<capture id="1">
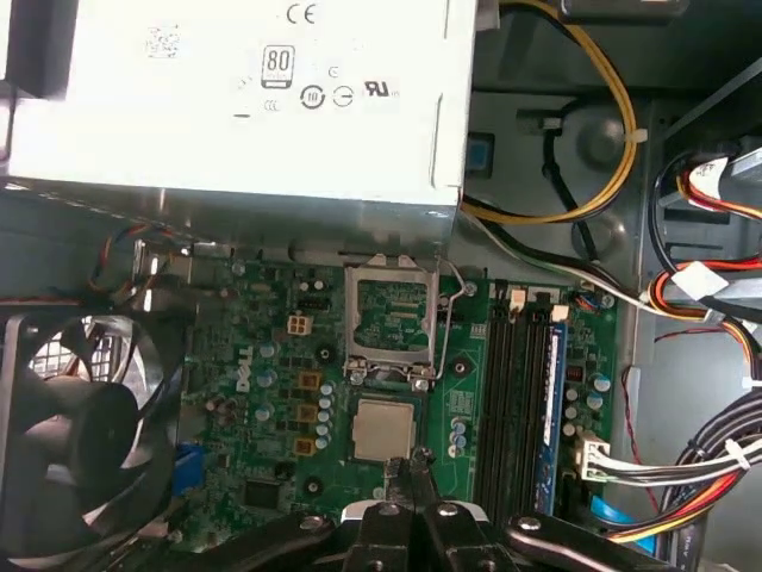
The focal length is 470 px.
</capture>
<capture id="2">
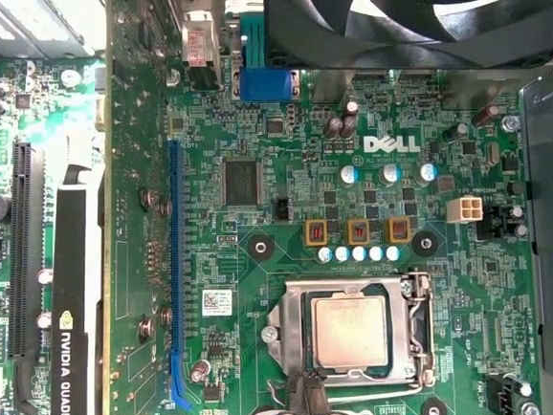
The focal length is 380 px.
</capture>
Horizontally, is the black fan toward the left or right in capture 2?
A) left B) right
B
